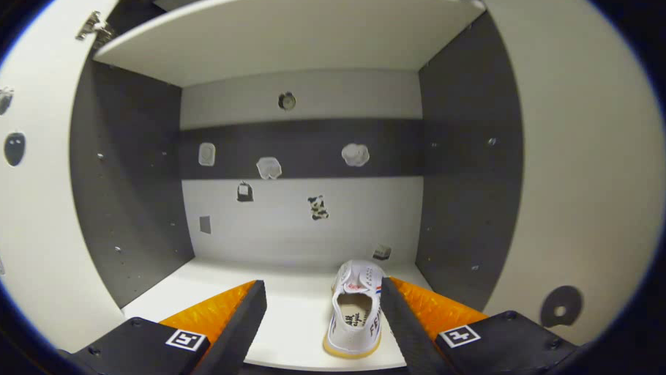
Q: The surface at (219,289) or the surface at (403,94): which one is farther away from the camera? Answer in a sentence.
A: As for the surface at (219,289) and the surface at (403,94), the farther away is the surface at (403,94).
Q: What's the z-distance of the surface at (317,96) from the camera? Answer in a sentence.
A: The camera is separated from the surface at (317,96) by 41.2 cm.
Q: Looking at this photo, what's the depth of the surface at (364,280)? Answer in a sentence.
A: The z-distance from the camera to the surface at (364,280) is 30.4 cm.
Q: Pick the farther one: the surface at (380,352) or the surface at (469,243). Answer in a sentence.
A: In terms of distance to the camera, between the surface at (380,352) and the surface at (469,243) the larger belongs to the surface at (469,243).
